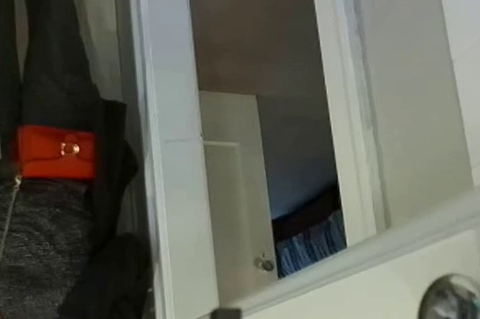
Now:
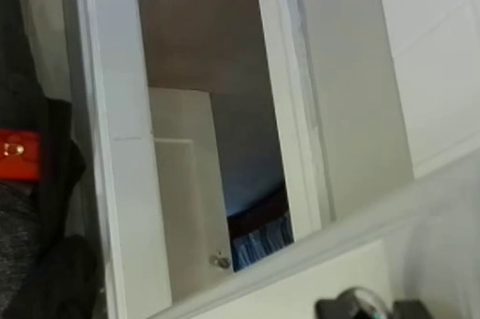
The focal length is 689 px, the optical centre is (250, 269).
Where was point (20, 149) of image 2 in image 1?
[76, 149]
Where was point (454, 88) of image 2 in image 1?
out of view
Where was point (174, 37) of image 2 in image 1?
[223, 41]
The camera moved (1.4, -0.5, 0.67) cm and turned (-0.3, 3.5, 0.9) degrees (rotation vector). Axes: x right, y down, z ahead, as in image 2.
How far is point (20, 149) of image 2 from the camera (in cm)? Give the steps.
Same point in image 1: (76, 149)
Lens distortion: small
With the camera's turn undone = (76, 149) rotated by (0.3, -3.5, -0.9) degrees = (28, 146)
Parallax in x = 28 - 20 = 8 px, too small to triangulate
Estimated depth ≈ 165.4 cm
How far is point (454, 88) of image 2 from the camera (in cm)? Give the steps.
Same point in image 1: out of view, so can't triangulate
Estimated depth ≈ 63.2 cm
